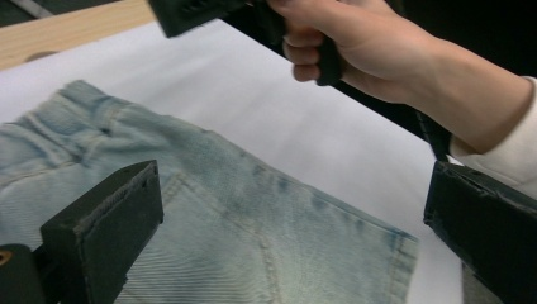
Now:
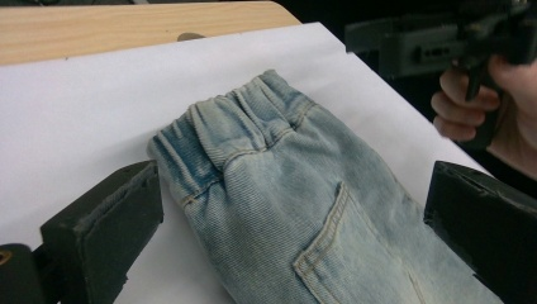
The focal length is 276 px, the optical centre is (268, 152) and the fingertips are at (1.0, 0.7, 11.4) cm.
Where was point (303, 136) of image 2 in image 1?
[118, 139]
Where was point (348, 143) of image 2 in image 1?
[172, 134]
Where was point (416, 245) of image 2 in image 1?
[270, 211]
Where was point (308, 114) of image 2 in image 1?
[117, 117]
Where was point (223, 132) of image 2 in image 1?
[2, 160]
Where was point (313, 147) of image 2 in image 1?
[132, 147]
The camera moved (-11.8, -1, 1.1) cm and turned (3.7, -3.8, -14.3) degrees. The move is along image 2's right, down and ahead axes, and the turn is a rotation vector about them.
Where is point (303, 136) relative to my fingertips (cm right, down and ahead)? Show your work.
Match in image 1: (118, 139)
Lens distortion: small
Corrected for the turn = (118, 139) rotated by (-3.7, 3.8, 14.3) degrees = (147, 124)
Shift in x = 147 - 303 = -156 px
Pixels from centre = 147 - 268 = -121 px
Depth = (focal length × move right - pixels from centre × move ahead) / shift = (276 × (-11.8) - (-121) × 1.1) / (-156) = (-3256.8 - (-133.1)) / (-156) = -3123.7 / (-156) = 20.0 cm
Right of the camera = (x - centre x) × depth / focal length = (303 - 268) × 20.0 / 276 = 2.5 cm
Down from the camera = (y - centre y) × depth / focal length = (136 - 152) × 20.0 / 276 = -1.2 cm
From the fingertips = (right, down, depth) - fingertips = (2.5, -1.2, 20.0) - (1.0, 0.7, 11.4) = (1.5, -1.9, 8.6) cm
Between the fingers? no
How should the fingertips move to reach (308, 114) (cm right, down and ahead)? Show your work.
Match in image 1: (117, 117)
Lens distortion: small
Corrected for the turn = (117, 117) rotated by (-3.7, 3.8, 14.3) degrees = (152, 103)
Shift in x = 152 - 308 = -156 px
Pixels from centre = 152 - 268 = -116 px
Depth = (focal length × move right - pixels from centre × move ahead) / shift = (276 × (-11.8) - (-116) × 1.1) / (-156) = (-3256.8 - (-127.6)) / (-156) = -3129.2 / (-156) = 20.1 cm
Right of the camera = (x - centre x) × depth / focal length = (308 - 268) × 20.1 / 276 = 2.9 cm
Down from the camera = (y - centre y) × depth / focal length = (114 - 152) × 20.1 / 276 = -2.8 cm
From the fingertips = (right, down, depth) - fingertips = (2.9, -2.8, 20.1) - (1.0, 0.7, 11.4) = (1.9, -3.5, 8.7) cm
Between the fingers? no
